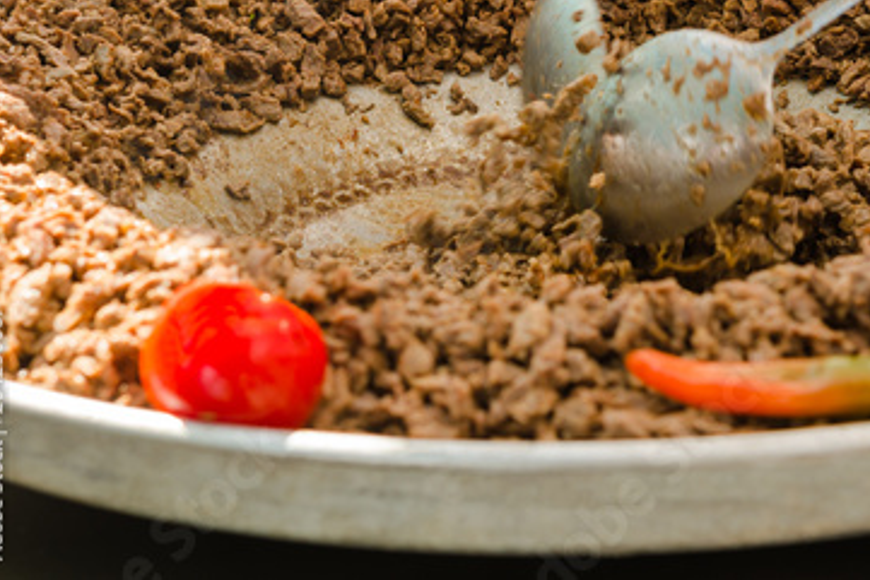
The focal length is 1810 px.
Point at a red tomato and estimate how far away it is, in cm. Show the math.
Location: (234, 357)
Edge pixels: (143, 345), (324, 369)
Apparent size = √((324 − 143)² + (369 − 345)²) = 183 px
True size ≈ 6.5 cm
Depth = focal length × true size / apparent size = 1810 × 6.5 / 183 = 64.3 cm
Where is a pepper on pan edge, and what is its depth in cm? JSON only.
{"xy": [849, 376], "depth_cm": 63.5}
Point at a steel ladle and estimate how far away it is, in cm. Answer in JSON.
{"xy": [688, 90], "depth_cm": 85.4}
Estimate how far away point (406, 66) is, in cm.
113.5
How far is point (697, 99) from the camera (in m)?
0.85
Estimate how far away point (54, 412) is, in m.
0.62
